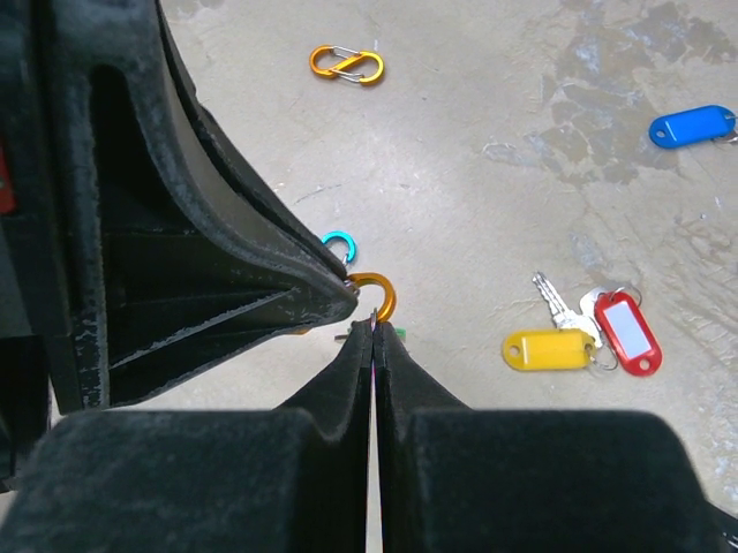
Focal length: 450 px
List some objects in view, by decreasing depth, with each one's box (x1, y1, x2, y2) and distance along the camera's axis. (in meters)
orange carabiner: [309, 45, 384, 85]; 0.300 m
blue key tag: [649, 105, 736, 149]; 0.268 m
silver key: [533, 272, 603, 349]; 0.255 m
red key tag: [594, 291, 663, 377]; 0.249 m
yellow key tag: [503, 329, 595, 371]; 0.248 m
red key tag: [0, 142, 16, 215]; 0.049 m

